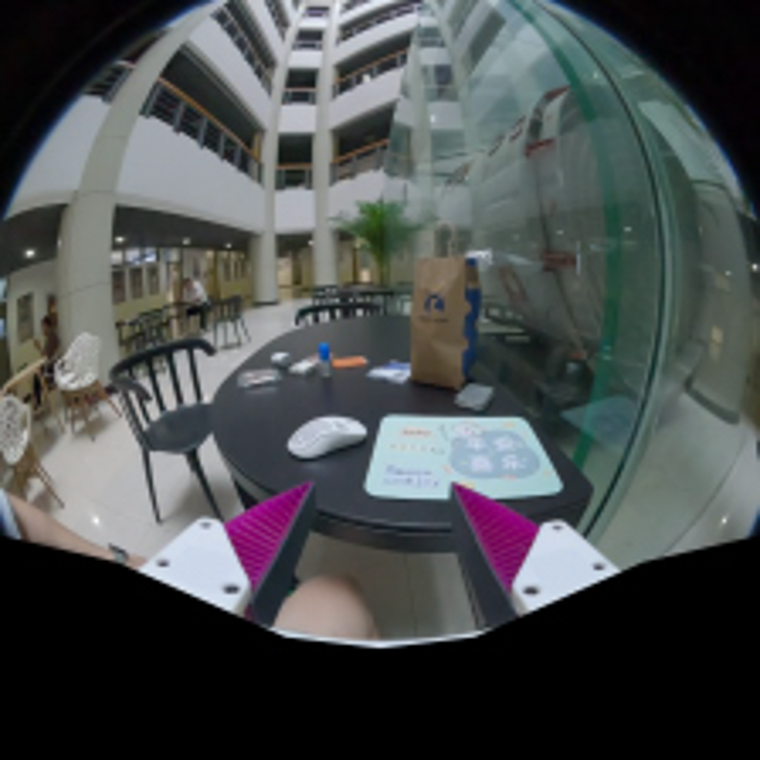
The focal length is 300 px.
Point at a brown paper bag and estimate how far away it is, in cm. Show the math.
Position in the image: (446, 324)
Edge pixels: (412, 322), (476, 322)
Apparent size = 476 − 412 = 64 px
True size ≈ 14.1 cm
Distance from the camera = focal length × true size / apparent size = 300 × 14.1 / 64 = 66.1 cm
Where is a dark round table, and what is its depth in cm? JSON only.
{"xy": [279, 391], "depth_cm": 66.1}
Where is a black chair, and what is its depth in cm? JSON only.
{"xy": [178, 429], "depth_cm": 104.3}
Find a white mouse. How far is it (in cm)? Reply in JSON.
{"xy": [327, 432], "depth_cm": 43.3}
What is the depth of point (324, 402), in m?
0.606
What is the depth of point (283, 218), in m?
7.105
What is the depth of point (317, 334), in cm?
127.4
